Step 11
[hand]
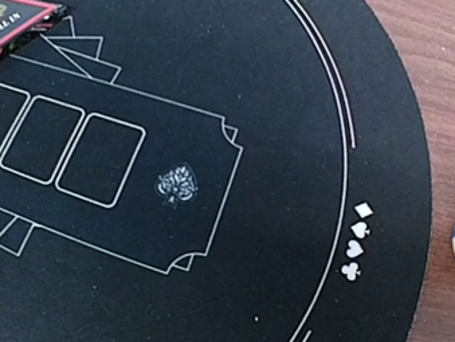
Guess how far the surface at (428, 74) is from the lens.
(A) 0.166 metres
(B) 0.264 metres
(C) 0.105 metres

B

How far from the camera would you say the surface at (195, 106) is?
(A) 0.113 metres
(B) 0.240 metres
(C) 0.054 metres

B

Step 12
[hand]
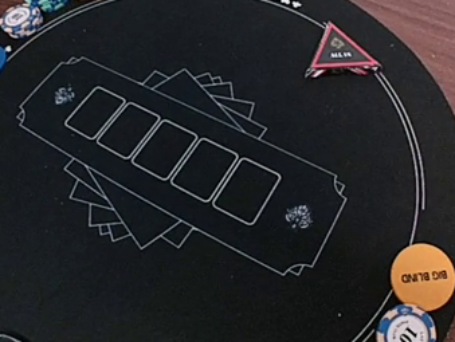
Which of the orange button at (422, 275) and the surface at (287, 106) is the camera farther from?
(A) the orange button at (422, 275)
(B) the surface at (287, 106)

B

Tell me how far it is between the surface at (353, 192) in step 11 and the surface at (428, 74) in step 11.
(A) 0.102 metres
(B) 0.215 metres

A

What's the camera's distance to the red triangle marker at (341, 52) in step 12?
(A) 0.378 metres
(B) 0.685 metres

A

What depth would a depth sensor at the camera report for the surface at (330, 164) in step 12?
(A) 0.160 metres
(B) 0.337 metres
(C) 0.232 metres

B

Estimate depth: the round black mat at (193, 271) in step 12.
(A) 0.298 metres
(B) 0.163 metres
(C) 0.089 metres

A

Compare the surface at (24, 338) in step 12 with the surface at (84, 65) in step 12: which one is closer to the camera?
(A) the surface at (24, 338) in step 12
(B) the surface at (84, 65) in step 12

A

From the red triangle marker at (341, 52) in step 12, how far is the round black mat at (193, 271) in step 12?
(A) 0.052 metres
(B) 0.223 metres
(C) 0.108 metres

B

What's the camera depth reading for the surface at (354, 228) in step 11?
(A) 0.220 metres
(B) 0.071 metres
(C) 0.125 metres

A

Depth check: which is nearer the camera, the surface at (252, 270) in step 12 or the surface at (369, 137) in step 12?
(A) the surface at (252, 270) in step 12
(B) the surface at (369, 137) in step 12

A

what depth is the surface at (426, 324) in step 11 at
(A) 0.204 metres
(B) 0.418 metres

A

